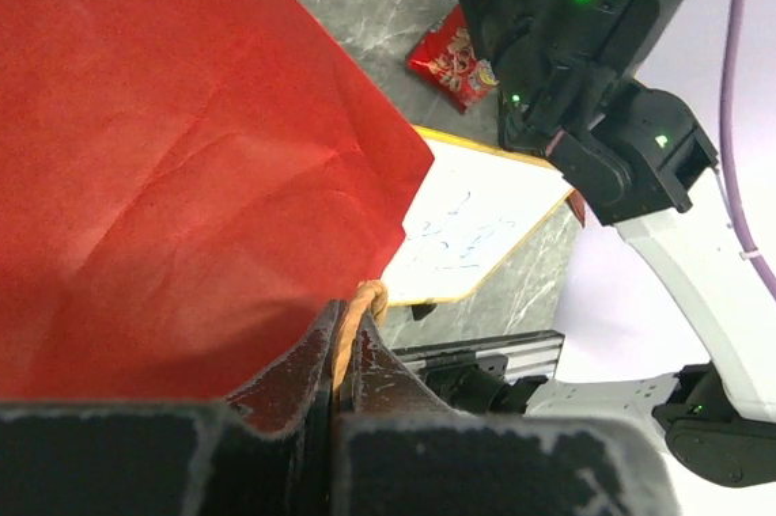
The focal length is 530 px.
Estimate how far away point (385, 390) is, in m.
0.085
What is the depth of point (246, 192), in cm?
18.1
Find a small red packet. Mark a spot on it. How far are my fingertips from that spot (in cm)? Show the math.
Where the fingertips would meet: at (375, 313), depth: about 14.9 cm
Small red packet: at (454, 60), depth: about 53.2 cm
Forward = object depth - fingertip depth = 53.2 - 14.9 = 38.3 cm
Right of the fingertips: about 8.2 cm
Down from the fingertips: about -20.6 cm
Distance = sqrt(forward^2 + right^2 + down^2) = sqrt(38.3^2 + 8.2^2 + (-20.6)^2) = 44.3 cm
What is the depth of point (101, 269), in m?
0.155
